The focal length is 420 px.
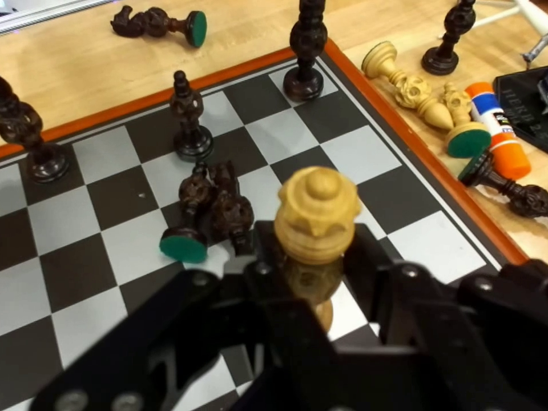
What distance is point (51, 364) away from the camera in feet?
0.707

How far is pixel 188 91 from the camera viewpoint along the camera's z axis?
0.801 ft

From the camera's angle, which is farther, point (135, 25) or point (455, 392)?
point (135, 25)

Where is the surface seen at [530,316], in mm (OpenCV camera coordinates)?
(64, 28, 110)

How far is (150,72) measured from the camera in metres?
0.357

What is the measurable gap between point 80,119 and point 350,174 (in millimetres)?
207

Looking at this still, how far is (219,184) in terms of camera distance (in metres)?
0.262

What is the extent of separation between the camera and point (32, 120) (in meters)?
0.237

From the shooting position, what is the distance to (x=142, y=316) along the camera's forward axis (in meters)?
0.100

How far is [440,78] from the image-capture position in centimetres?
36.2

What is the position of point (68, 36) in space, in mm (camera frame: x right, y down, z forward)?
(-194, -160, 380)

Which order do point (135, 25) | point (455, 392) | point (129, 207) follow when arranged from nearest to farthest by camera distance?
point (455, 392), point (129, 207), point (135, 25)

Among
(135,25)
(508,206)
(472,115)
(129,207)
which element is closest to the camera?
(129,207)

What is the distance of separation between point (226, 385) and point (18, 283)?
0.451ft

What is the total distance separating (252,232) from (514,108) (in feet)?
0.775

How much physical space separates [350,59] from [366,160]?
125 millimetres

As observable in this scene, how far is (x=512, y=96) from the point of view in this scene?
1.138ft

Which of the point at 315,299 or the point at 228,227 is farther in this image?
the point at 228,227

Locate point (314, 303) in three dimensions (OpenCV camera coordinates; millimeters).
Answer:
(15, 39, 166)

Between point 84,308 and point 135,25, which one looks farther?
point 135,25

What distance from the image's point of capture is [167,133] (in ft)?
0.979

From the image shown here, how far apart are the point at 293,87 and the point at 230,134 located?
2.34 inches

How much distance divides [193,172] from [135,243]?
5.8 centimetres
